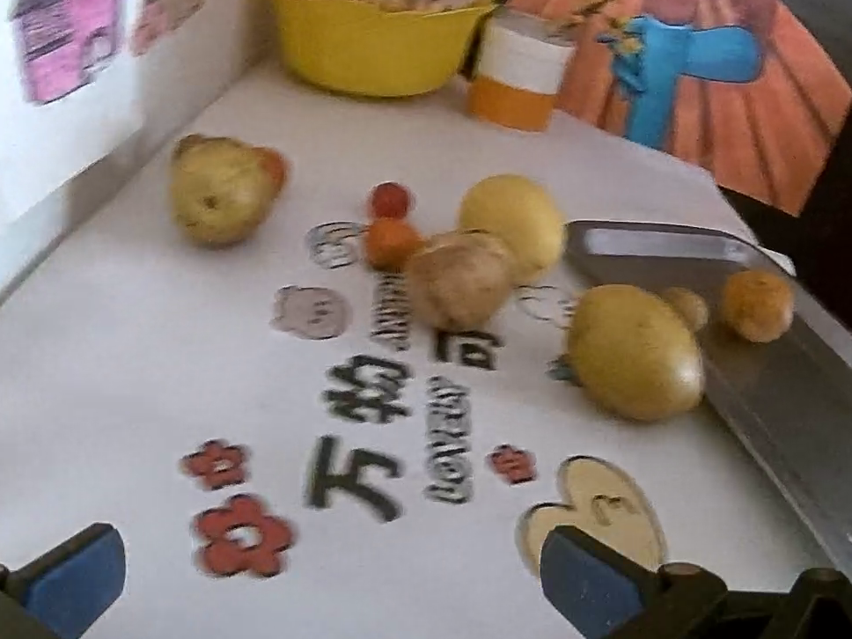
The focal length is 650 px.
the yellow round fruit at (513, 220) or the bench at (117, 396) farther away: yellow round fruit
the brownish round fruit at (460, 277) width across (inches): 2
true width of the pear-like fruit at (218, 191) (inches): 2
